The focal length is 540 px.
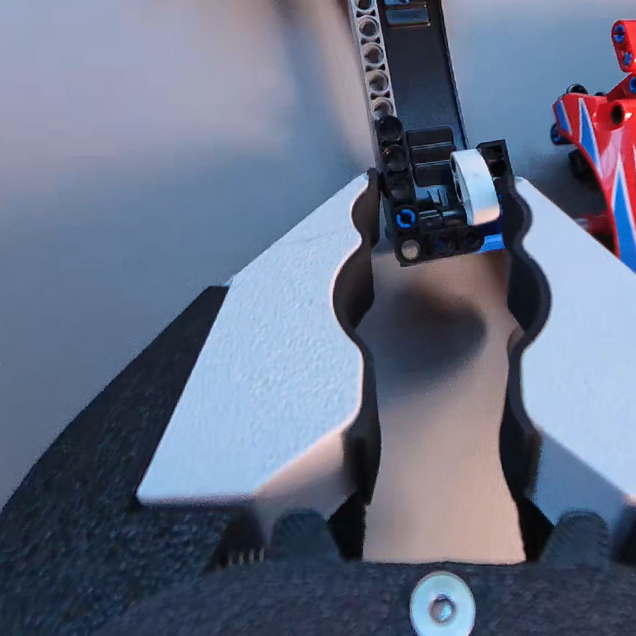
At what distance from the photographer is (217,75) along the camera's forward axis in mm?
168

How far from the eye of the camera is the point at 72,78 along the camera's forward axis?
16.7cm

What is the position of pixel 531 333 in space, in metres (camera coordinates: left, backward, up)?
(-0.040, -0.096, -0.003)

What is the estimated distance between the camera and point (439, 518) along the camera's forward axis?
6.26 inches

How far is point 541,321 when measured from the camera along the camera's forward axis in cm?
8.9

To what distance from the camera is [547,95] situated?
6.68 inches

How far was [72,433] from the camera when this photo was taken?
82 millimetres

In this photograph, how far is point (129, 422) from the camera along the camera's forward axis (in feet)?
0.268

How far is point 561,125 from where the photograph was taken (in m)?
0.138

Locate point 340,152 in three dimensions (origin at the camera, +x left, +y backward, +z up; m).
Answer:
(-0.009, -0.167, 0.053)

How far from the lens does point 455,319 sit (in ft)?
0.536

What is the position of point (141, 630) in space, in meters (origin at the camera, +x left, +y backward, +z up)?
(0.014, -0.058, -0.027)
